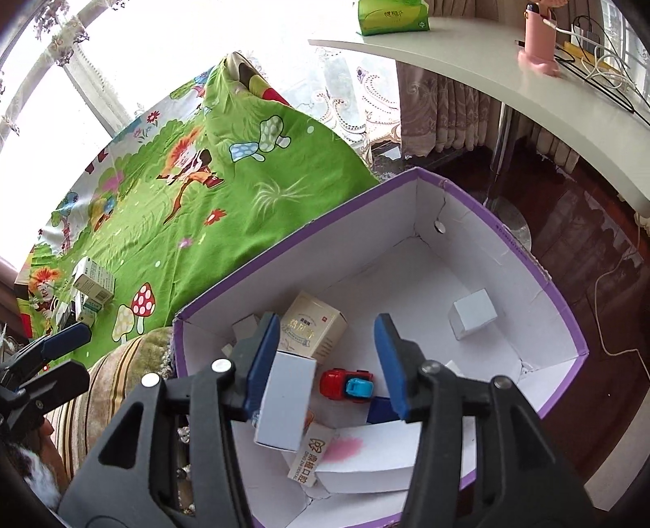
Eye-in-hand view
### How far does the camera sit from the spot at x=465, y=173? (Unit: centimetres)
Roughly 93.6cm.

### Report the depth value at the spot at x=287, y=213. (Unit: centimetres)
I'd estimate 24.9cm.

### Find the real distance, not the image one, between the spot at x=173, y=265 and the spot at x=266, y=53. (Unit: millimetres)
approx 614mm

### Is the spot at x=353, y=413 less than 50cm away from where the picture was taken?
yes

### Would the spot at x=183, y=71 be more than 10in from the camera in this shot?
yes

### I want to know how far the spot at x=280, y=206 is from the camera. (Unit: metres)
Looks like 0.251m.

